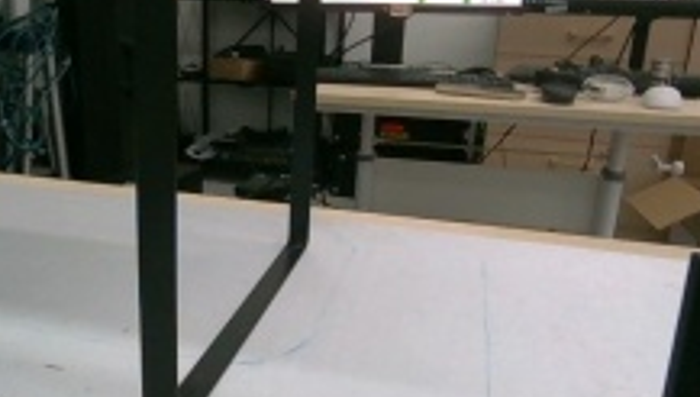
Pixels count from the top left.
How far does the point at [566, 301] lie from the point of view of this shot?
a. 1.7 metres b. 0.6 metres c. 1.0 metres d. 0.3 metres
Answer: d
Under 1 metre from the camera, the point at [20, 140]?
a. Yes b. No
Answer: b
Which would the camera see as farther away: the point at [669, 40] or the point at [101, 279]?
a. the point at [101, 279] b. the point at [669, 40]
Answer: b
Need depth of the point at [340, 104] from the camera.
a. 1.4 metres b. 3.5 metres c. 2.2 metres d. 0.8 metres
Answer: a
